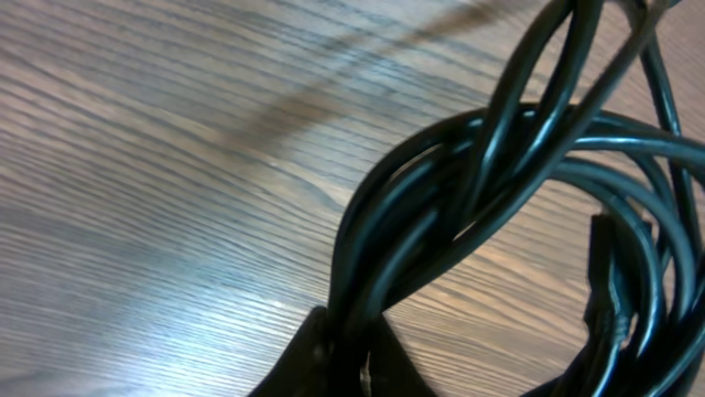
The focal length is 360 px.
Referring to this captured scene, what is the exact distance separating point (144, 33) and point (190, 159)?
6.1cm

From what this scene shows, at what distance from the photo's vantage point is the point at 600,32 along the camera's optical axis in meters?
0.217

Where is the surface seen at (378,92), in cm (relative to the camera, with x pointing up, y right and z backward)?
(5.9, 1.4, -19.7)

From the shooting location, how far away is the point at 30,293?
0.612ft

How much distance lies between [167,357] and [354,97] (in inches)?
7.48

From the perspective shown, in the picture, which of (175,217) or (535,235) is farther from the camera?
(535,235)

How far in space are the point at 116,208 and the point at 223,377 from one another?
12.4 cm

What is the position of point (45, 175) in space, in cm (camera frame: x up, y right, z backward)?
(1.1, -15.0, -17.2)

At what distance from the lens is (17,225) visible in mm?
176

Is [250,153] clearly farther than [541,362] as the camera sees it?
No

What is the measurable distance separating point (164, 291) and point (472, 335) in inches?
8.33

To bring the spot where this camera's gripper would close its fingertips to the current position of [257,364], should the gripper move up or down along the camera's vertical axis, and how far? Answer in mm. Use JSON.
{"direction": "down", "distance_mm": 73}

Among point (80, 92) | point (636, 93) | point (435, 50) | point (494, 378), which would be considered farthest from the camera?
point (494, 378)

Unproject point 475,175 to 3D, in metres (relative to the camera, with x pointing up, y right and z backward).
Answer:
(0.006, 0.029, -0.084)

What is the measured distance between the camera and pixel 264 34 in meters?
0.176

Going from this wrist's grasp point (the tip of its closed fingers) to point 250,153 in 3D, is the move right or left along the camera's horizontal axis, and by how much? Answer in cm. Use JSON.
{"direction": "left", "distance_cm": 5.4}

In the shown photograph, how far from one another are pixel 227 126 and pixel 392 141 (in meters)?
0.091

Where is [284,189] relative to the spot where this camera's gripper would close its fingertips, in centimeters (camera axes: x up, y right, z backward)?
(3.9, -3.8, -10.6)

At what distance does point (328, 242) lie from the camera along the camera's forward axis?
0.711ft

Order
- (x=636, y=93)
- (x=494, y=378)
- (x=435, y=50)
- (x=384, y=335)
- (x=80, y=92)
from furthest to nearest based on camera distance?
(x=494, y=378), (x=636, y=93), (x=435, y=50), (x=80, y=92), (x=384, y=335)

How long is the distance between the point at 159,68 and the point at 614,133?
0.185 m

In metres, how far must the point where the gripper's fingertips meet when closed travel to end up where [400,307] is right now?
0.157

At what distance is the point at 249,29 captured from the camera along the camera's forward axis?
0.571 ft

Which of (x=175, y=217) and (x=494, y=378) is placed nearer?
(x=175, y=217)

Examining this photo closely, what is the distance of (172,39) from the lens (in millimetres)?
168

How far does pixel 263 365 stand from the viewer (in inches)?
9.14

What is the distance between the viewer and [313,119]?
0.636 feet
